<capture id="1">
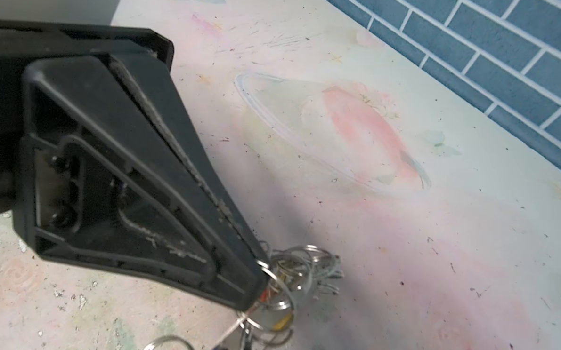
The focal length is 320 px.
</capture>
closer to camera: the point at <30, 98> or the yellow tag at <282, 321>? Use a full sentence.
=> The nearer to the camera, of the point at <30, 98> and the yellow tag at <282, 321>, is the point at <30, 98>.
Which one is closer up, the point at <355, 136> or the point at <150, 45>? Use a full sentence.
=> The point at <355, 136> and the point at <150, 45> differ in depth, and the closer of them is the point at <150, 45>.
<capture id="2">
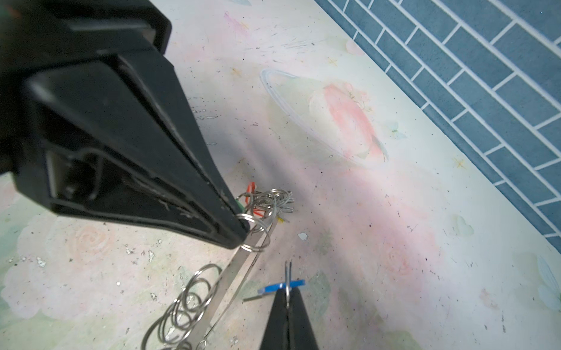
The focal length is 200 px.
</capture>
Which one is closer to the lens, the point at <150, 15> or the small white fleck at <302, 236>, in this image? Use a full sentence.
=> Of the point at <150, 15> and the small white fleck at <302, 236>, the camera is closer to the point at <150, 15>.
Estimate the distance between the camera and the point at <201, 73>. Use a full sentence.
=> From the viewpoint of this photo, the point at <201, 73> is 345 millimetres away.
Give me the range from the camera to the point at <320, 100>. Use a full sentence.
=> In this image, the depth of the point at <320, 100> is roughly 384 millimetres.
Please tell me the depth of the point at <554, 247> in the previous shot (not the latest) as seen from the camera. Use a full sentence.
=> Along the camera's viewing axis, the point at <554, 247> in the previous shot (not the latest) is 384 millimetres out.
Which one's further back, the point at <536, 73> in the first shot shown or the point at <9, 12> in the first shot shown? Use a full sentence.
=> Looking at the point at <536, 73> in the first shot shown and the point at <9, 12> in the first shot shown, the one further back is the point at <536, 73> in the first shot shown.
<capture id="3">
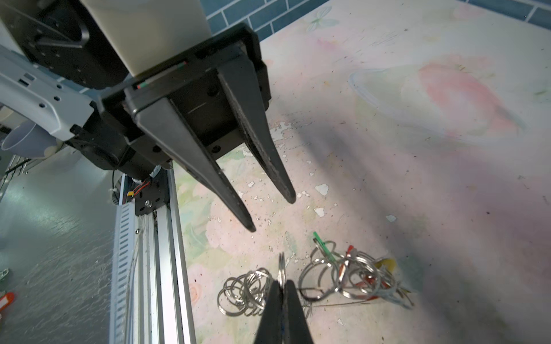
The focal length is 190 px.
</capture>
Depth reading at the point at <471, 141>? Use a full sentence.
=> In camera coordinates, the point at <471, 141> has a depth of 278 millimetres.
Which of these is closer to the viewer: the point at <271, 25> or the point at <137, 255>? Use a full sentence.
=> Between the point at <271, 25> and the point at <137, 255>, the lens is nearest to the point at <137, 255>.
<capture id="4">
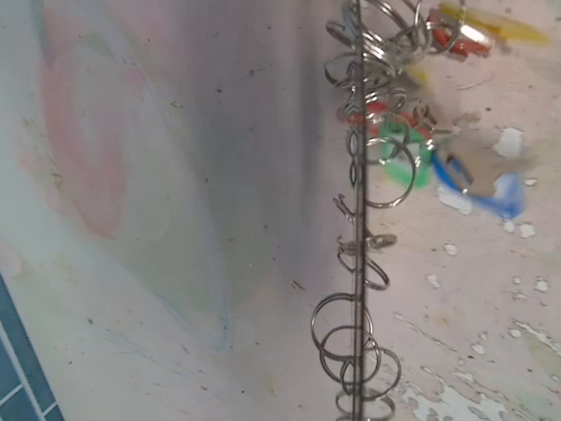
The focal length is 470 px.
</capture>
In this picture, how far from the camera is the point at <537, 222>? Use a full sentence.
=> From the lens, the point at <537, 222> is about 211 millimetres away.
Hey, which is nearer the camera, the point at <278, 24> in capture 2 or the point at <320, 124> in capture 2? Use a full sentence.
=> Of the point at <320, 124> in capture 2 and the point at <278, 24> in capture 2, the one nearer the lens is the point at <320, 124> in capture 2.
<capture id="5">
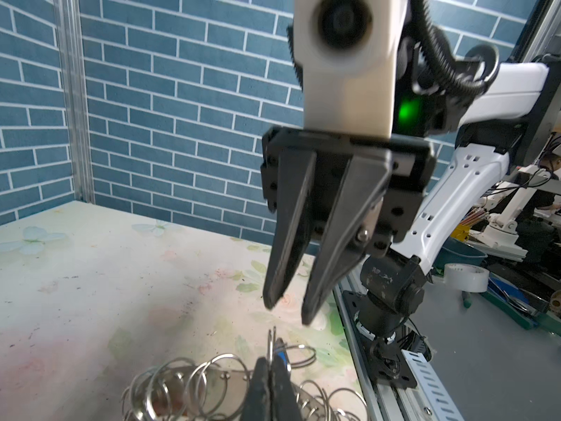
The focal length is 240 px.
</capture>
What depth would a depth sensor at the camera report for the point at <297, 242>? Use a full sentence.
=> The point at <297, 242> has a depth from the camera of 124 millimetres.
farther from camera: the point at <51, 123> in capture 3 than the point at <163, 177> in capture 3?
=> No.
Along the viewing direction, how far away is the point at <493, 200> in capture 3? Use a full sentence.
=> From the lens, the point at <493, 200> in capture 3 is about 239 millimetres away.
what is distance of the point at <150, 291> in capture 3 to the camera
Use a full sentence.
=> The camera's distance to the point at <150, 291> in capture 3 comes out to 309 millimetres.
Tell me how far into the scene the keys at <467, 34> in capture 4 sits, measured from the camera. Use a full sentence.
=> The camera is separated from the keys at <467, 34> in capture 4 by 192 millimetres.
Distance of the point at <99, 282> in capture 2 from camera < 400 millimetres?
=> Yes.
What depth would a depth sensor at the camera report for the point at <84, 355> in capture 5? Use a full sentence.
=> As far as I can tell, the point at <84, 355> in capture 5 is 265 millimetres from the camera.
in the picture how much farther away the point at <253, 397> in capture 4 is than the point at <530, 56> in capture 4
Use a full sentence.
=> Along the depth axis, the point at <253, 397> in capture 4 lies beyond the point at <530, 56> in capture 4 by 230 millimetres.
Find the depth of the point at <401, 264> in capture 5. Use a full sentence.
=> The point at <401, 264> in capture 5 is at a depth of 349 millimetres.
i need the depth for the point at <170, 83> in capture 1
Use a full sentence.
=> Looking through the camera, the point at <170, 83> in capture 1 is about 94 millimetres away.
